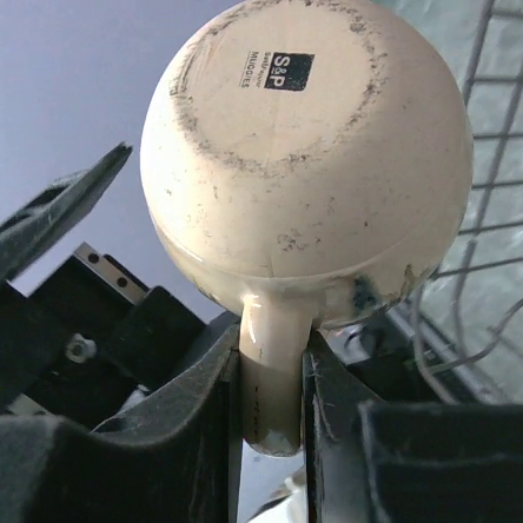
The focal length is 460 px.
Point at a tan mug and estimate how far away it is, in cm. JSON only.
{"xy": [306, 141], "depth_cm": 11.0}
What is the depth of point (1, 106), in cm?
47.0
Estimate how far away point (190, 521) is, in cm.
6.5
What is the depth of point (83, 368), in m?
0.231
